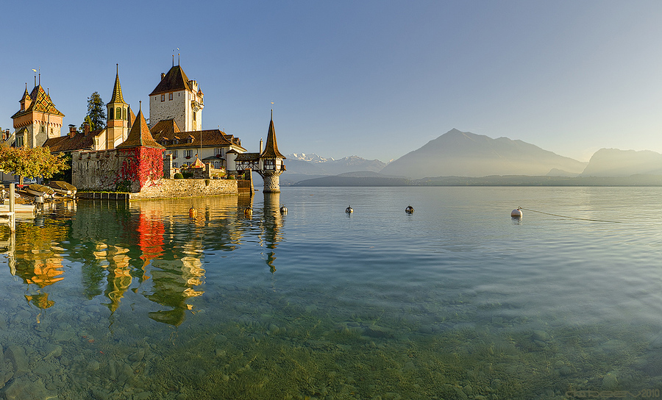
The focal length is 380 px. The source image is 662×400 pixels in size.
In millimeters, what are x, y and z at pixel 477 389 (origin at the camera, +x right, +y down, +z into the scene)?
(1818, 2346, 4680)

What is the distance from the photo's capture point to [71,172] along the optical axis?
51.9 metres

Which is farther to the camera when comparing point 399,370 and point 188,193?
point 188,193

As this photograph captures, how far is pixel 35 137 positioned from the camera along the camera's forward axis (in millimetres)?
73438

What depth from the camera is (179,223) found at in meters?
22.7

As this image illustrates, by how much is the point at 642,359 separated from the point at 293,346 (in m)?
5.08

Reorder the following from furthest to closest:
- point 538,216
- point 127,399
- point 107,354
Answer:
1. point 538,216
2. point 107,354
3. point 127,399

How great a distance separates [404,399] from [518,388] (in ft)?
4.85

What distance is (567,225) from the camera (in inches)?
946

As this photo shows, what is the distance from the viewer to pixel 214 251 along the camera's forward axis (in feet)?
44.1

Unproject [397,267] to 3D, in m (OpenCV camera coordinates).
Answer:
(2.00, 2.02, 11.36)

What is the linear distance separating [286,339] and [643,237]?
20230 millimetres

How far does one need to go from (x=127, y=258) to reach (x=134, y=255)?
1.72ft

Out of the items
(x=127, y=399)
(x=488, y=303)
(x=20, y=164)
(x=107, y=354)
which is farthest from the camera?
(x=20, y=164)

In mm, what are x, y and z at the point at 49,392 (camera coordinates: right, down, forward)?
(-3358, 2295, 4508)

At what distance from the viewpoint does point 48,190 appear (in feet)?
126

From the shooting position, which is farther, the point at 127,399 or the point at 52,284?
the point at 52,284

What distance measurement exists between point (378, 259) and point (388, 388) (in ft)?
26.3

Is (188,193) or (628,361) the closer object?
(628,361)

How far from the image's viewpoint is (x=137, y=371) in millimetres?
4969

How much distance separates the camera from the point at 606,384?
189 inches

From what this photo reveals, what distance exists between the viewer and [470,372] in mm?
5074

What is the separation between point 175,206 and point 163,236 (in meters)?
22.3
